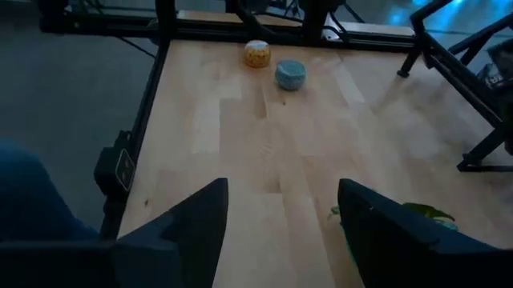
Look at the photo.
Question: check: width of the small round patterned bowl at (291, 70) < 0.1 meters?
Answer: yep

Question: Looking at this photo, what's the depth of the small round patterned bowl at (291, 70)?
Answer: 53.1 centimeters

